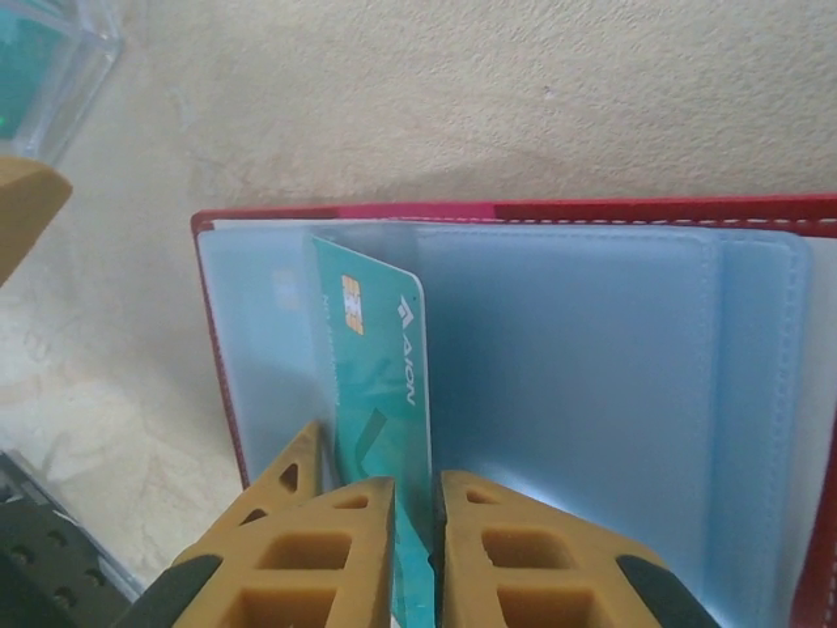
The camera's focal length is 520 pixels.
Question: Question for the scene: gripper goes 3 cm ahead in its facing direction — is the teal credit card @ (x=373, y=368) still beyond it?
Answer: nope

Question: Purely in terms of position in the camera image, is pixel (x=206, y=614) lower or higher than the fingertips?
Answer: lower

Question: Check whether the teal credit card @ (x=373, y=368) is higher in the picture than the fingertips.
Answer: yep

